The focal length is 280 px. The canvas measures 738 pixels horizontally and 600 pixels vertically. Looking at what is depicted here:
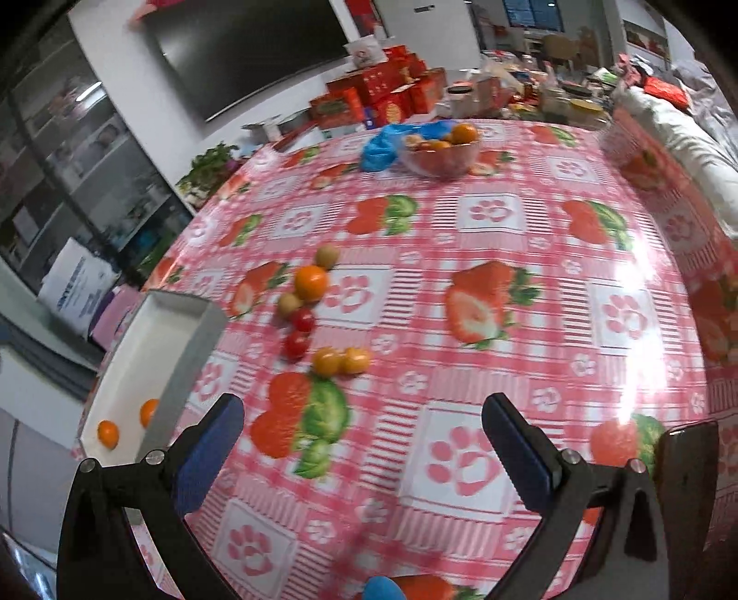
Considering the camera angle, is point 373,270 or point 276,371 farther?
point 373,270

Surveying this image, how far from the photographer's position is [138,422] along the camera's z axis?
0.852 feet

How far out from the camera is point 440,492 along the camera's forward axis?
147 mm

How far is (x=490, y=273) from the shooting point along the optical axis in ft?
0.746

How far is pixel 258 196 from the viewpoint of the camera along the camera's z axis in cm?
50.3

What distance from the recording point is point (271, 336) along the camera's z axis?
0.270 metres

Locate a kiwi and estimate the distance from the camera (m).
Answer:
[327,256], 0.284 m

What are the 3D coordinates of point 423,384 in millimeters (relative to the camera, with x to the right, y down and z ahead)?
(44, 49, 194)

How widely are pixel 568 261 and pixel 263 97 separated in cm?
240.4

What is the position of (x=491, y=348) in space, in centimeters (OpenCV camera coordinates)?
(9.4, 2.4, 19.1)

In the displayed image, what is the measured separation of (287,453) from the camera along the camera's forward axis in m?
0.195

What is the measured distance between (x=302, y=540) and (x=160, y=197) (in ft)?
5.506

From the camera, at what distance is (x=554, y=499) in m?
0.049

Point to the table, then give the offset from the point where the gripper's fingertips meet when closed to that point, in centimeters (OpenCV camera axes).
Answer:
[530,240], offset (16.2, -10.9, 10.3)

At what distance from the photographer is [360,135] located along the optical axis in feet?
1.676

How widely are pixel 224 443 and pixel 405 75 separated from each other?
3.040 m

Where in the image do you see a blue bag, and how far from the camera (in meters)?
(382, 147), 0.400 meters

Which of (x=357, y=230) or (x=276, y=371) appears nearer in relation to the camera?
(x=276, y=371)

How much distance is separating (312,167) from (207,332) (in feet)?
1.275

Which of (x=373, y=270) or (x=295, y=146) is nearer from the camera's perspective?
(x=373, y=270)
